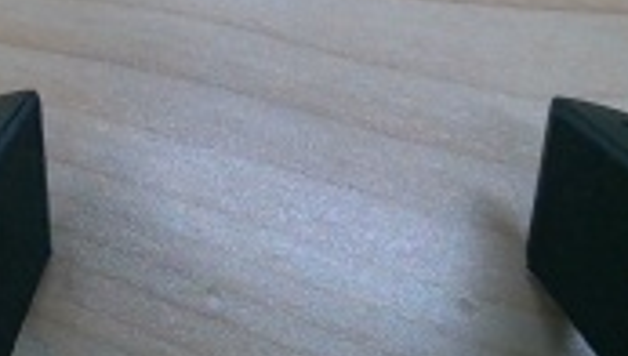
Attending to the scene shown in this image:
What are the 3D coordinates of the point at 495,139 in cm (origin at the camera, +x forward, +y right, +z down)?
(11.6, 2.6, -0.6)

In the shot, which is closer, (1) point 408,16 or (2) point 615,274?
(2) point 615,274

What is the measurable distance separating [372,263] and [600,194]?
0.03m

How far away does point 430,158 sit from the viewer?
0.374ft

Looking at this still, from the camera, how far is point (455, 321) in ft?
0.34

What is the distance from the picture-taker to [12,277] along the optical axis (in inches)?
3.06

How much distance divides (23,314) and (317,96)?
0.05 meters

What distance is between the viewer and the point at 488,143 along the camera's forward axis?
116 mm

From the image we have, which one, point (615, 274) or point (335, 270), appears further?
point (335, 270)

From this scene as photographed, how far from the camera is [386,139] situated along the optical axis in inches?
4.50

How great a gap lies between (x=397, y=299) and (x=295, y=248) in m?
0.01

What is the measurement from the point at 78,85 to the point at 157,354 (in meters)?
0.04

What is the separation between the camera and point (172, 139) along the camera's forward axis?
0.364ft

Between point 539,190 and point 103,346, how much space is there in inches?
2.21

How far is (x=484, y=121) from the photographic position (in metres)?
0.12

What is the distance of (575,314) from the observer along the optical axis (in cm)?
9.8

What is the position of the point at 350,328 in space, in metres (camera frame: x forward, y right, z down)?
(0.103, 0.004, 0.019)

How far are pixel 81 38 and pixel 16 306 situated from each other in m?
0.05

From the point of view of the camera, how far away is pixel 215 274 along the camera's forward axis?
0.10 m

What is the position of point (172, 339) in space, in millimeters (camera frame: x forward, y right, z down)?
(99, -18, 20)
